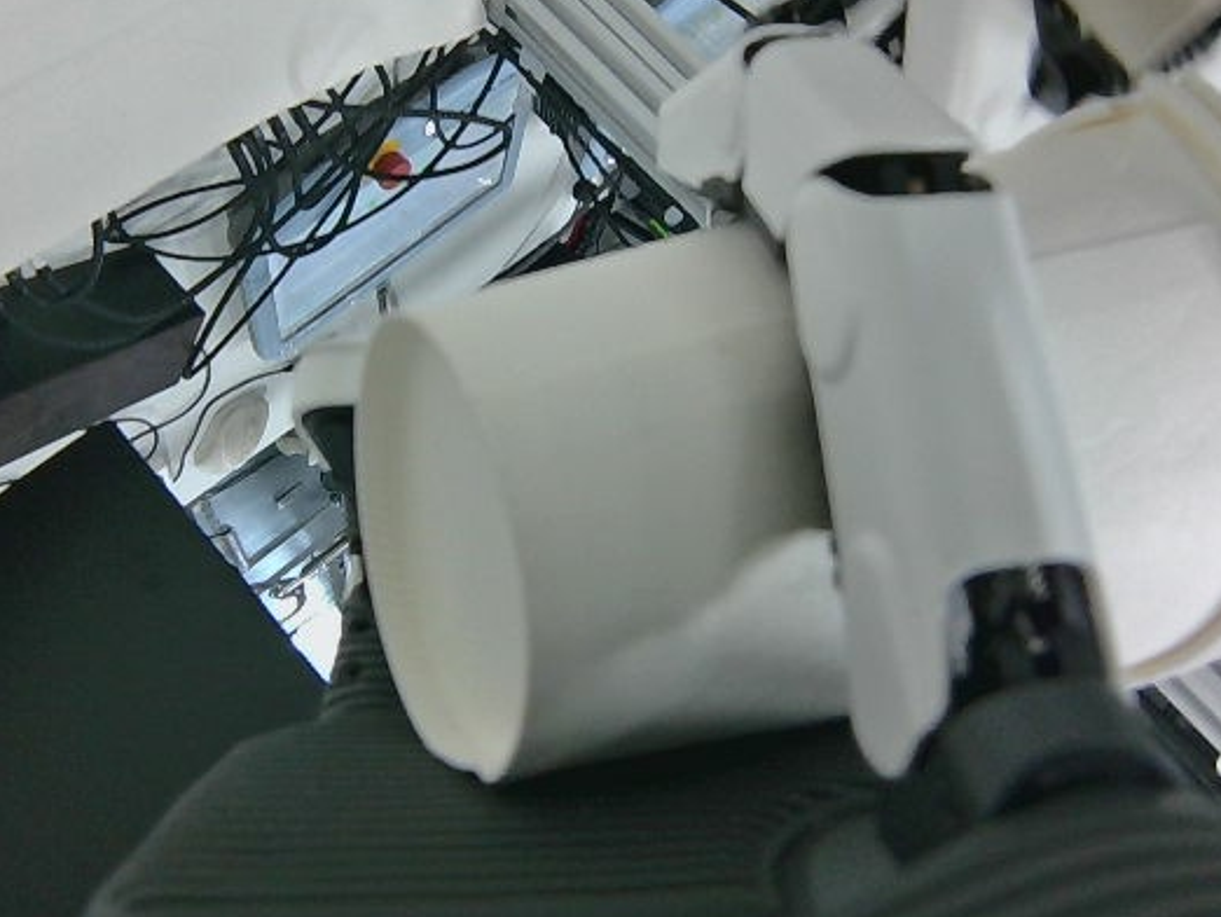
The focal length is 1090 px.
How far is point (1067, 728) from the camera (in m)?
0.066
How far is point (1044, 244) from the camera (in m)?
0.093
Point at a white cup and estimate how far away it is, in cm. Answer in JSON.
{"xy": [581, 499], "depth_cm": 8.7}
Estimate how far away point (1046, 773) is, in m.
0.066
